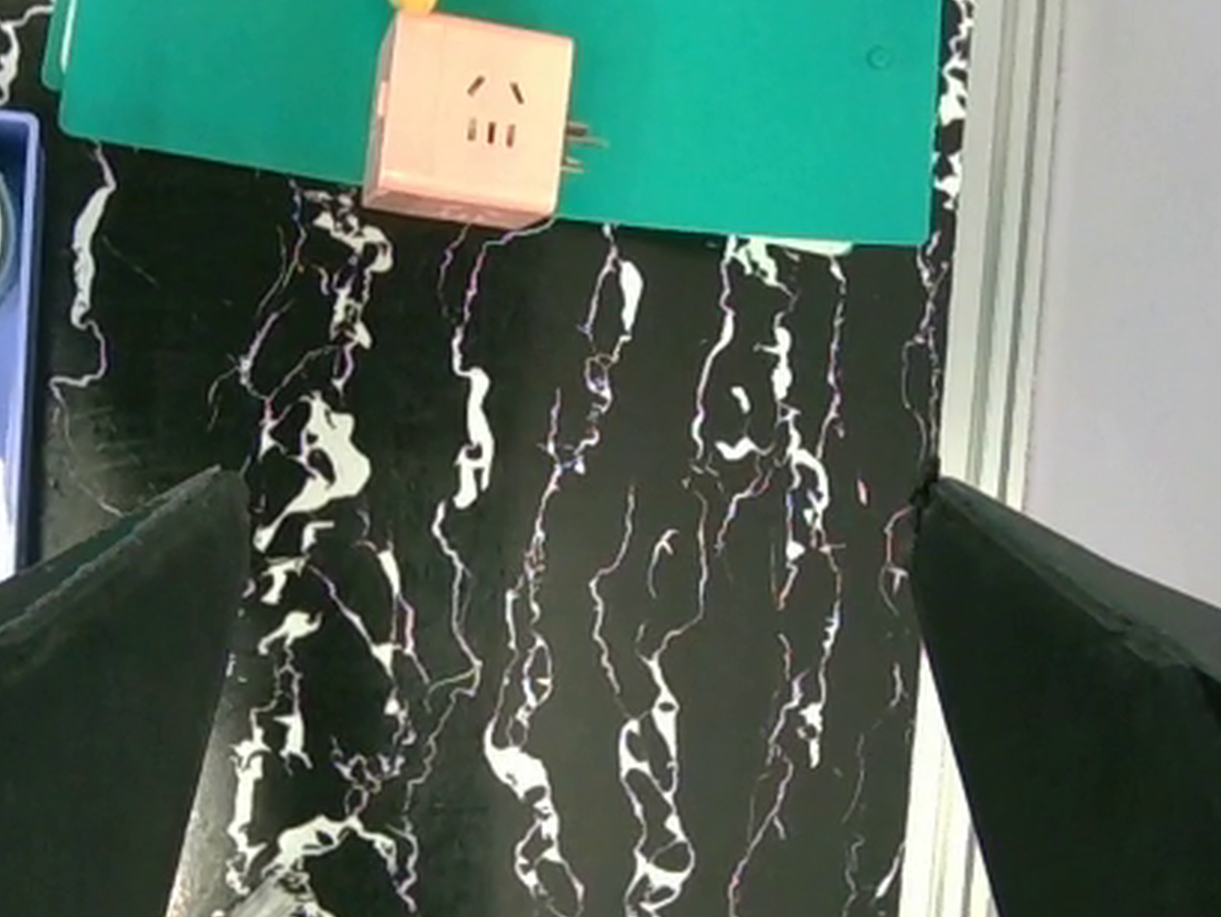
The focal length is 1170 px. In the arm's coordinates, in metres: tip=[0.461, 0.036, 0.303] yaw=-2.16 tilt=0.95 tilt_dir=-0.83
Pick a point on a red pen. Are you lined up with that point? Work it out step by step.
Red pen: at (263, 912)
Going straight down, the gripper lands at: (329, 437)
Gap right in the picture ≈ -0.024 m
Gap up in the picture ≈ -0.169 m
Picture right, in the arm's axes = (cos(yaw), sin(yaw)) = (cos(-2.16), sin(-2.16)) = (-0.556, -0.831)
Picture up, in the arm's axes = (-sin(yaw), cos(yaw)) = (0.831, -0.556)
Move = gap right * picture right + gap up * picture up = -0.024 * (-0.556, -0.831) + (-0.169) * (0.831, -0.556) = (-0.127, 0.114) m
Target = tip + move = (0.461, 0.036) + (-0.127, 0.114) = (0.334, 0.150) m
Distance to move = sqrt((-0.127)^2 + 0.114^2) = 0.171 m
Lined up (within 0.02 m)? 0.171 >= 0.02, so no
